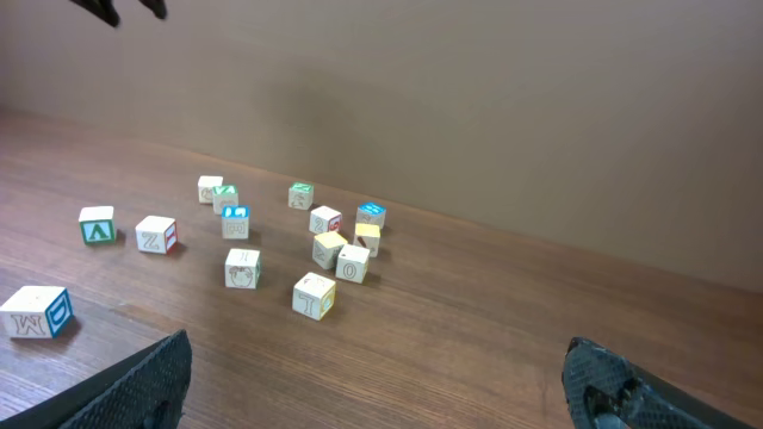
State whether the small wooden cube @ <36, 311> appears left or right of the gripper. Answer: left
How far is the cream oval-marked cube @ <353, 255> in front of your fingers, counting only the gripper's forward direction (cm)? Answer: approx. 29.4 centimeters
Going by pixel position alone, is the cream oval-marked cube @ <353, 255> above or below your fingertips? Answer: above
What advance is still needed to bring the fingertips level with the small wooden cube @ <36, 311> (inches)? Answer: approx. 6.2 inches
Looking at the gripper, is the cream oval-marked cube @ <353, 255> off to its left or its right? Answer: left
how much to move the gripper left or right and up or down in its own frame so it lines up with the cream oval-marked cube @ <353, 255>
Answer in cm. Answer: 2.9 centimeters to the left; 14.6 centimeters down
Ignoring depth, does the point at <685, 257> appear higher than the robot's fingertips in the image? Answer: yes
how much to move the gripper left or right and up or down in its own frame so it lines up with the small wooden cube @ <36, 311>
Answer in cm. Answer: 25.7 centimeters to the left; 11.5 centimeters down
